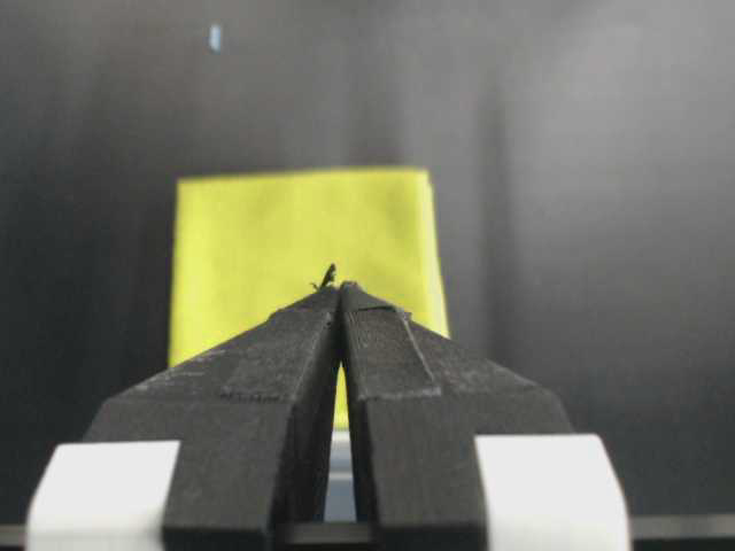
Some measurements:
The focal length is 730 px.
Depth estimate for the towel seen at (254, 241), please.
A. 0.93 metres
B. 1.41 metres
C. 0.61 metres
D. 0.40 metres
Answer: D
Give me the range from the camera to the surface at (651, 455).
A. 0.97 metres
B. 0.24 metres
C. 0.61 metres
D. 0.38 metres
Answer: D
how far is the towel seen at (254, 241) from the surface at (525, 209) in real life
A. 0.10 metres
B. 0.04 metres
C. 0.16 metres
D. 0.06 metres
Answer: C
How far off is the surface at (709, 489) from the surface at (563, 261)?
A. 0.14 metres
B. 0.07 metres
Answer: A
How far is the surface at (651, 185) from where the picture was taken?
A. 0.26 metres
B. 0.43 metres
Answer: B
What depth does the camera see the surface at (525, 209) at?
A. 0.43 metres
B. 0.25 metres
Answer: A
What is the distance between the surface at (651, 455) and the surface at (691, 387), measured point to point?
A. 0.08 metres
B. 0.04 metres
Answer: B
